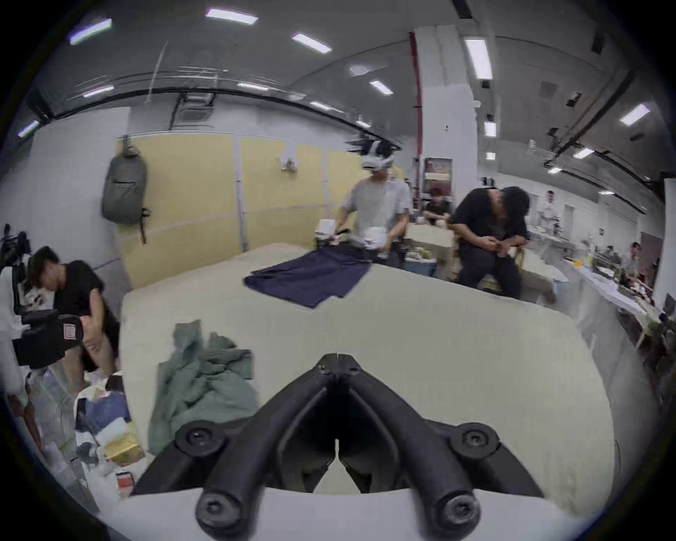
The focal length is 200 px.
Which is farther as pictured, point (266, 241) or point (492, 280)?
point (266, 241)

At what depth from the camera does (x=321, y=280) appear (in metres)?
0.908

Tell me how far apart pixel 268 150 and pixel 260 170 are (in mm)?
200

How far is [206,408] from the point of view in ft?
0.948

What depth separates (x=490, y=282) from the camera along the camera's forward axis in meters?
1.084

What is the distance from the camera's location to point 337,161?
205.9cm

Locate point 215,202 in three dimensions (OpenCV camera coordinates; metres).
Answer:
(-0.913, -0.509, 1.256)

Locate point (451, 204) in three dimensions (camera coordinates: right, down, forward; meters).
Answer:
(1.965, -1.153, 2.987)

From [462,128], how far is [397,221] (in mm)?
3253

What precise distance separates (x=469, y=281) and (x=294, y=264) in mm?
1055

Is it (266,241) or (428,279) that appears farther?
(266,241)

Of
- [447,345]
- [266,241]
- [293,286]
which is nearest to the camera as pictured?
[447,345]

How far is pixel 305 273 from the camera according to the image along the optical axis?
964mm

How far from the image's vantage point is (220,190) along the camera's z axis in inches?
49.64

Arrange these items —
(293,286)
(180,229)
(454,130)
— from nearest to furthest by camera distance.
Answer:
(293,286)
(180,229)
(454,130)

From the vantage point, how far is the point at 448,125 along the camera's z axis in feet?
9.033

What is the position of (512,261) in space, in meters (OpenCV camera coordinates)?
(1.113, -0.062, 0.960)

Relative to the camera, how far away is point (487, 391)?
0.327 m

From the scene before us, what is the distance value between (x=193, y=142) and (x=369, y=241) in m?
1.432

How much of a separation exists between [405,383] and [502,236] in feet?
4.108

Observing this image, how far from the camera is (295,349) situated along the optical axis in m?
0.507

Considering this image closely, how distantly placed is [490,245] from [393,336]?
957 mm

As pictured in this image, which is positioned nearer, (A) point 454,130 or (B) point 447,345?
(B) point 447,345
